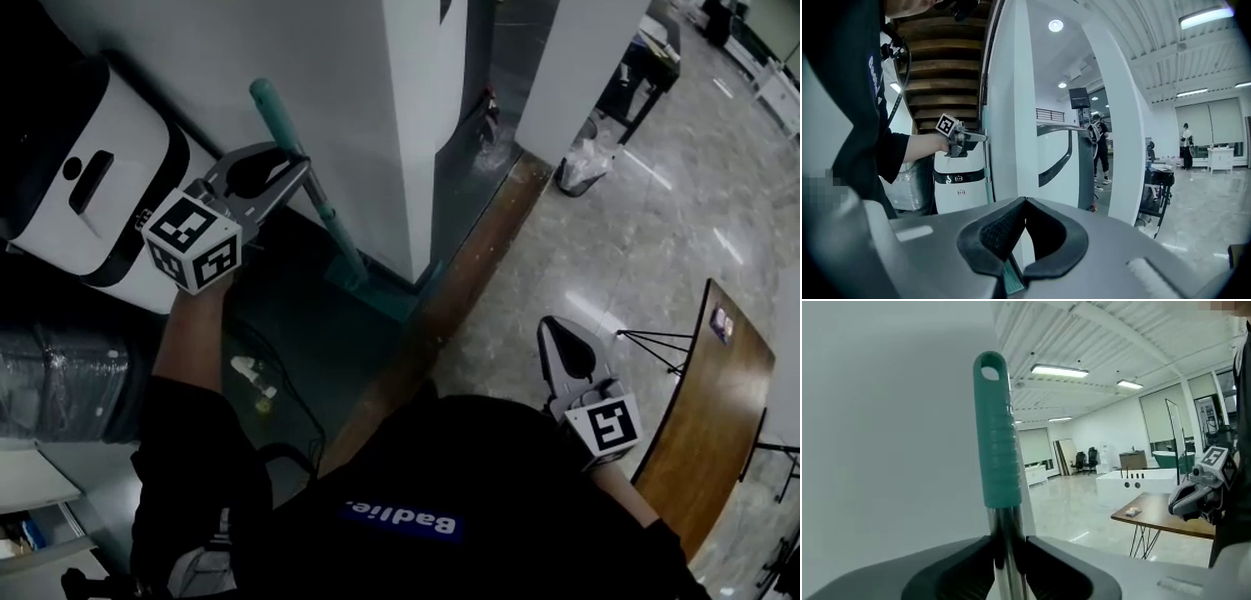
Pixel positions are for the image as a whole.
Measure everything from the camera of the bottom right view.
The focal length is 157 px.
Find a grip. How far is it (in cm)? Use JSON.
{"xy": [996, 444], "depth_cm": 9.0}
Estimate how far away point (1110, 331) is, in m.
1.705
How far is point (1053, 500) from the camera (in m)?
4.000
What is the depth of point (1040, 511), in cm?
339.7
